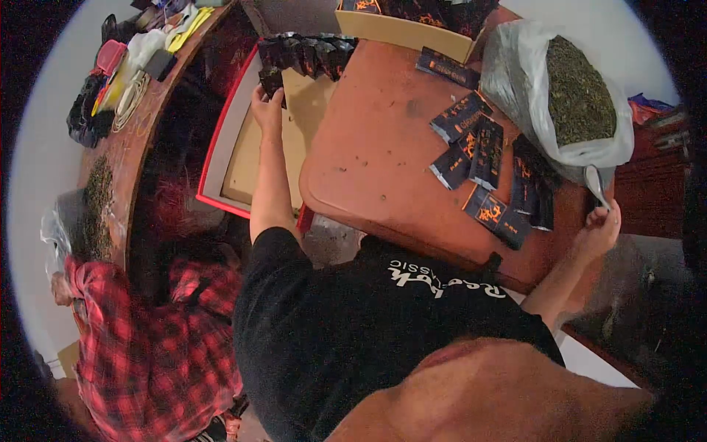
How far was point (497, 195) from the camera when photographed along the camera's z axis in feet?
1.101

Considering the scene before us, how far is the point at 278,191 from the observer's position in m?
0.412

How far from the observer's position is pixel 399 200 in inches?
14.75

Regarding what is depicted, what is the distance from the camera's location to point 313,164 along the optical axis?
0.406 m

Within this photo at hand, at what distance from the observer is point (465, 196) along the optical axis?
35.1cm

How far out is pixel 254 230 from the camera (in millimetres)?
371

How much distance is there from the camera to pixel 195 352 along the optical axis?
34.2 centimetres

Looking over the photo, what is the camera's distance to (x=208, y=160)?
51.4 centimetres
